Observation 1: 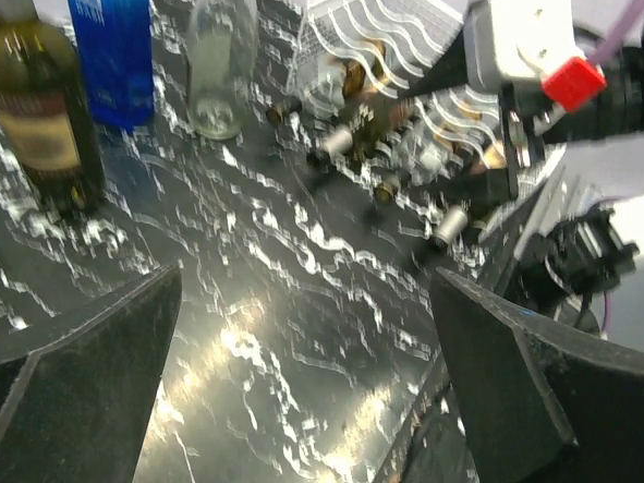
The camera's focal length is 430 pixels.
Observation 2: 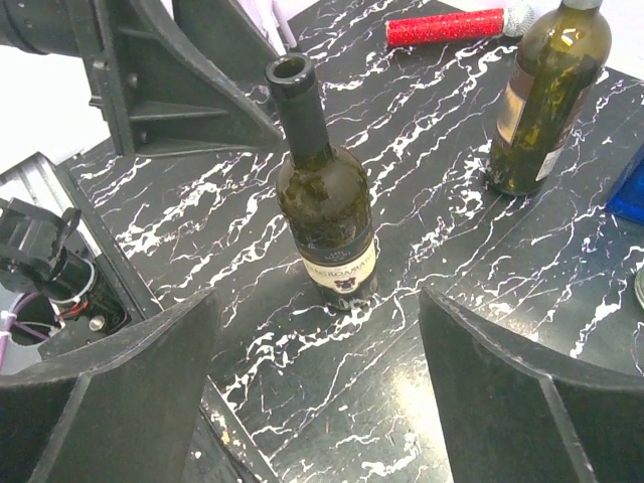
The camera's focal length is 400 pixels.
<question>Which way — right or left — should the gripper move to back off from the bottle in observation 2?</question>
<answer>Left.</answer>
